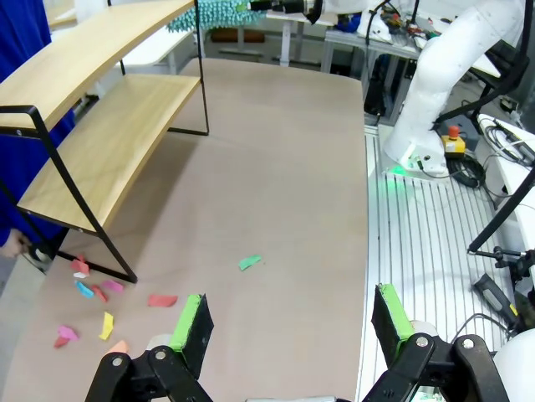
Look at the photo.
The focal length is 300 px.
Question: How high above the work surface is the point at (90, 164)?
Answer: About 6.4 inches.

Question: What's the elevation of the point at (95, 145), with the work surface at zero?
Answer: About 6.4 inches.

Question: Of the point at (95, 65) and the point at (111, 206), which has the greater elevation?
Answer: The point at (95, 65).

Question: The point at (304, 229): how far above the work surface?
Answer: About 0.0 inches.

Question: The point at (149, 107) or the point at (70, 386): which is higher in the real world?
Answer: The point at (149, 107).

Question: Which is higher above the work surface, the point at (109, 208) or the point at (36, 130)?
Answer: The point at (36, 130).

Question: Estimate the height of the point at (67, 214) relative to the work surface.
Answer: About 6.4 inches.

